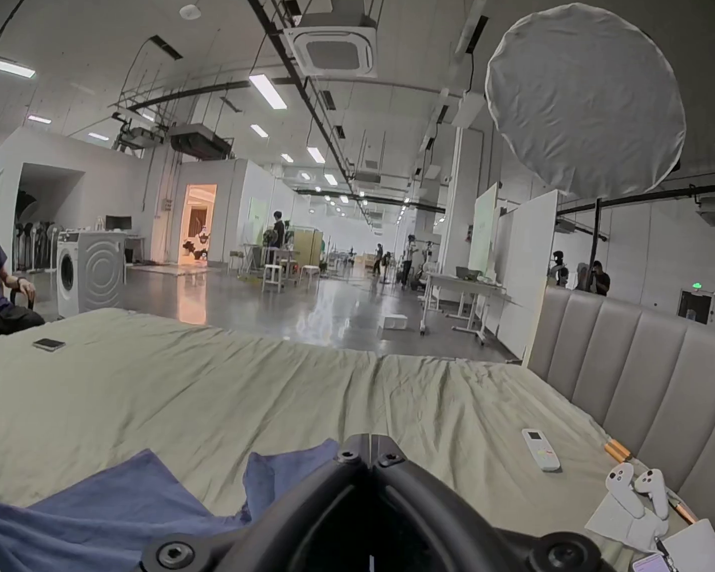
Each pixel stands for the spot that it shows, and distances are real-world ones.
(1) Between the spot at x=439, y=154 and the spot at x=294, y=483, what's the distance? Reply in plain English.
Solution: The actual distance between the spot at x=439, y=154 and the spot at x=294, y=483 is close to 25.3 feet.
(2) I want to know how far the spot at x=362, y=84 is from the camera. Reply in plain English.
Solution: The camera's distance to the spot at x=362, y=84 comes out to 18.6 feet.
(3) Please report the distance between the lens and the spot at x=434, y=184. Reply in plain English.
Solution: The z-distance from the camera to the spot at x=434, y=184 is 23.7 feet.
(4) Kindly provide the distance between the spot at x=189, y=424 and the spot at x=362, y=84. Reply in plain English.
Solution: A straight line from the spot at x=189, y=424 to the spot at x=362, y=84 would be 23.8 feet long.
